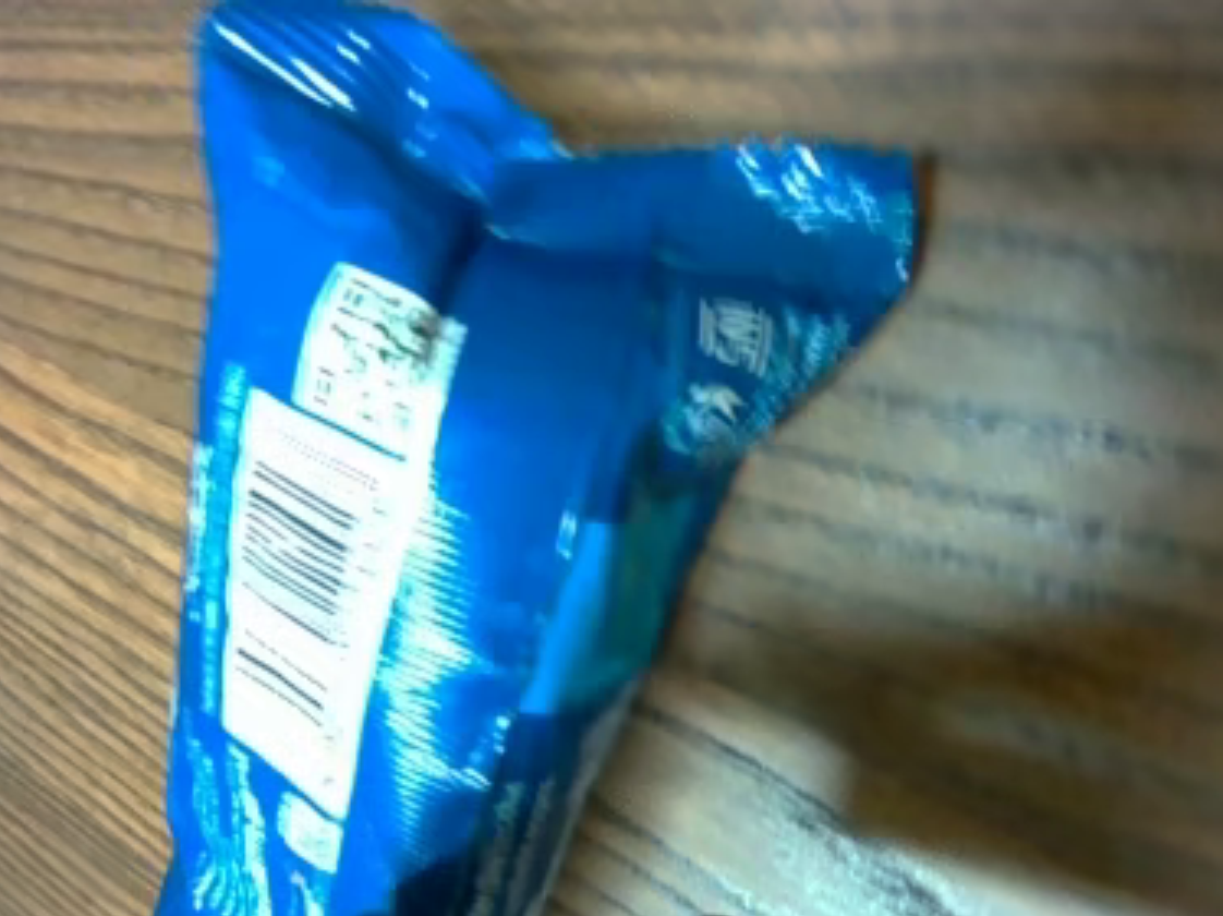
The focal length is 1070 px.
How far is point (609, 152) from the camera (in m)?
0.103
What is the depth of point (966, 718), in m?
0.100
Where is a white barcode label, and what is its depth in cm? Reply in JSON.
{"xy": [331, 475], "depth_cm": 10.5}
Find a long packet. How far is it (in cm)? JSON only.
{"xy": [528, 322], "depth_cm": 9.5}
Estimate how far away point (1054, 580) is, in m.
0.093
